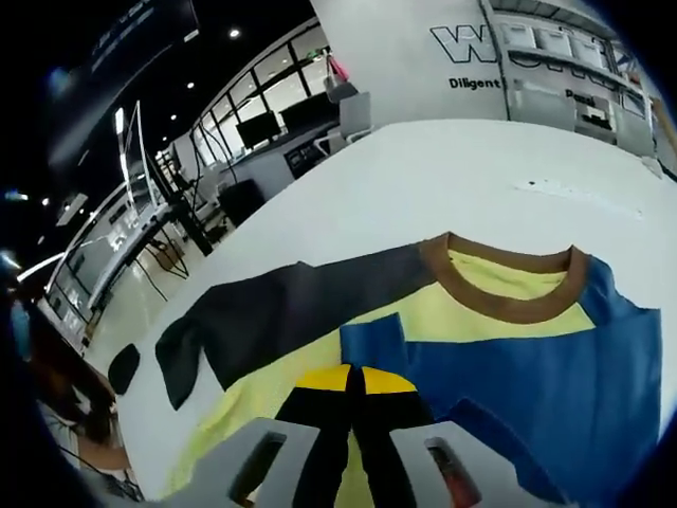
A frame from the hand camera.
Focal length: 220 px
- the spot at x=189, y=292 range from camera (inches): 11.1
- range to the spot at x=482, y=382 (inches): 3.8
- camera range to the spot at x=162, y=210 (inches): 12.0
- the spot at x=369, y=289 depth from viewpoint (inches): 6.9
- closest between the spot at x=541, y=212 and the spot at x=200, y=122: spot at x=541, y=212
